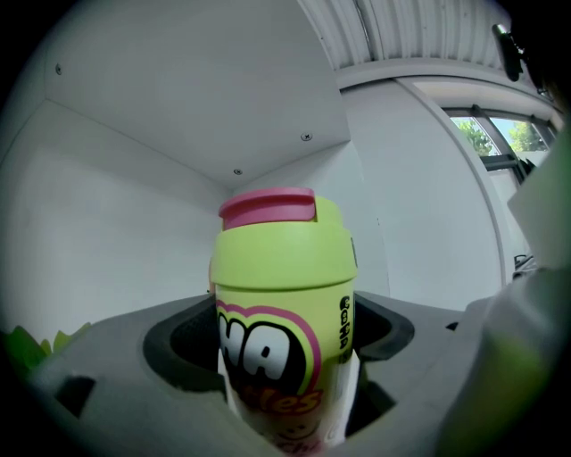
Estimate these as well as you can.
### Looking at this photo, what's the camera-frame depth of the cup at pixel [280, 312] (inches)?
Somewhere near 1.8 in.

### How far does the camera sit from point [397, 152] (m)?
0.443 m.

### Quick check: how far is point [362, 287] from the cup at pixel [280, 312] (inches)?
Looks like 4.6 in.

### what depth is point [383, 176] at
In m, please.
0.468 m or so.

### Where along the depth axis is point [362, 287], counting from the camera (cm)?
Approximately 12.3 cm.

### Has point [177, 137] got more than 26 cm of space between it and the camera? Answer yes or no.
No

